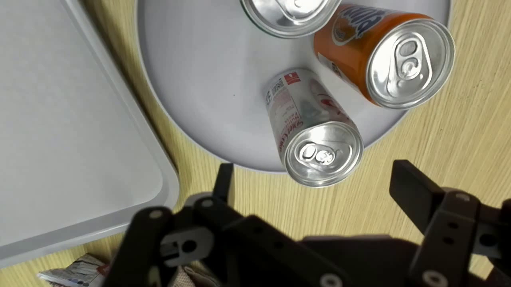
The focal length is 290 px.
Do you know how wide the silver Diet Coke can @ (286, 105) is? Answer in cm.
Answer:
5.5
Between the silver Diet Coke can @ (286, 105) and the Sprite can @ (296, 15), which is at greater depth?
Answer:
silver Diet Coke can
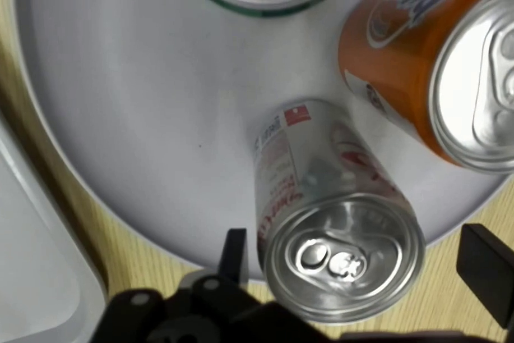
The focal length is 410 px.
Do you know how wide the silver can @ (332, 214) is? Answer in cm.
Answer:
5.3
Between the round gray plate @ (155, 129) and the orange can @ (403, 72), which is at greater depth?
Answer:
round gray plate
